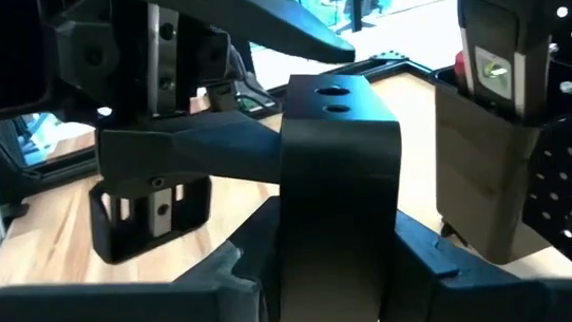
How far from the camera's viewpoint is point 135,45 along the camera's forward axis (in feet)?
0.423

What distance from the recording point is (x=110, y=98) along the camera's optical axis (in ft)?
0.421

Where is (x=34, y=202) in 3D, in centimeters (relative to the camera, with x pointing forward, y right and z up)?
(54.0, -39.5, -6.4)

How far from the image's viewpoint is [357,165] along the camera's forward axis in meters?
0.076

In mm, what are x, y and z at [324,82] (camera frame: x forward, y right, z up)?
(110, 13, 25)

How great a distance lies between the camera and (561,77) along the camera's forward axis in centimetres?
22.5

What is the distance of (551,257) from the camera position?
12.23 inches

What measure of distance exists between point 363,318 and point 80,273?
0.416 metres

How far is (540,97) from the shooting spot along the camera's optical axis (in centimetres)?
17.1

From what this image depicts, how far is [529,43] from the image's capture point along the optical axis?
0.473 ft

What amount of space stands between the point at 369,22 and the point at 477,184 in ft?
9.804

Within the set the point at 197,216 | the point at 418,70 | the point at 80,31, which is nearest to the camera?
the point at 80,31

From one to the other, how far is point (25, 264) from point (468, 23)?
20.91 inches

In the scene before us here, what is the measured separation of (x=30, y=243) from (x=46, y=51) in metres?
0.453

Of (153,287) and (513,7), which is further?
(513,7)

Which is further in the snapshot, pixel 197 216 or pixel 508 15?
pixel 197 216

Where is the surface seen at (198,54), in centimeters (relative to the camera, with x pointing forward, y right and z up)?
(15.2, -3.9, 4.8)

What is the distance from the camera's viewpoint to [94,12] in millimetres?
117

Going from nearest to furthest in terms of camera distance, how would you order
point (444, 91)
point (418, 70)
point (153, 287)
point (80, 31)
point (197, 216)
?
point (153, 287) < point (80, 31) < point (197, 216) < point (444, 91) < point (418, 70)

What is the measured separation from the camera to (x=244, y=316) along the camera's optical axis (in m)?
0.051

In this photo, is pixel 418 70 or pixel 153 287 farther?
pixel 418 70

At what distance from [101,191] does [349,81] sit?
110mm
